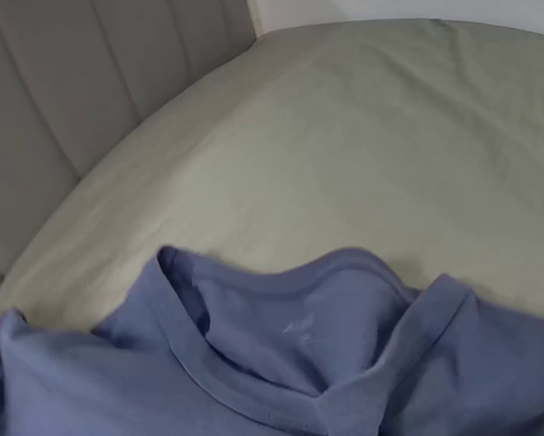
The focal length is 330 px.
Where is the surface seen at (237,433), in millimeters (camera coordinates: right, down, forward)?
(-20, 93, 126)

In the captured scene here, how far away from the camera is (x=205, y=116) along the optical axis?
440mm

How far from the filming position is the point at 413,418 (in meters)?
0.10

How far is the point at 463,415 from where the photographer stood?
99 millimetres

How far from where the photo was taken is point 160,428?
134 mm

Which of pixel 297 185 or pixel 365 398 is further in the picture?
pixel 297 185

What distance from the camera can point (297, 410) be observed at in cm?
12.5

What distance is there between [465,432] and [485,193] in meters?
0.16

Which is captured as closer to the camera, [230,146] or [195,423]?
[195,423]

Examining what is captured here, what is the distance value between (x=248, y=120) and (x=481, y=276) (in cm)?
30.3

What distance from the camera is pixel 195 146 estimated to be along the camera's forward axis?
372 millimetres

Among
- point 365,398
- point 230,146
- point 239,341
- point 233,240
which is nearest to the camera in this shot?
point 365,398

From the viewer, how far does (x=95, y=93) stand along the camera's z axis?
0.45 metres

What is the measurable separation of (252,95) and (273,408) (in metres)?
0.40

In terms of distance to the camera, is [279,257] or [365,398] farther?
[279,257]

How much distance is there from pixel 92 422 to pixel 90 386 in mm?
21

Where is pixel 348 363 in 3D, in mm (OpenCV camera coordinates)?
(32, 61, 128)

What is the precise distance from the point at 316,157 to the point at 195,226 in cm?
11.2

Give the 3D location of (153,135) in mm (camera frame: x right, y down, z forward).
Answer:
(-170, -122, 459)

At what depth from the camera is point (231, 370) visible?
151 millimetres

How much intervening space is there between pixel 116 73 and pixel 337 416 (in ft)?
1.81

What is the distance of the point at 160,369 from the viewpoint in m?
0.16

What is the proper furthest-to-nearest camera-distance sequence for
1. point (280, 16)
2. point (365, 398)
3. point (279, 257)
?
point (280, 16), point (279, 257), point (365, 398)
